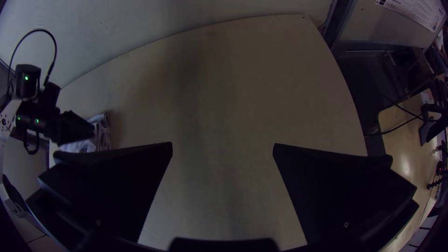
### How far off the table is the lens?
The camera is at 31.0 cm.

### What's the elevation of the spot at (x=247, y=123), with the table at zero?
Its height is 0.0 cm.

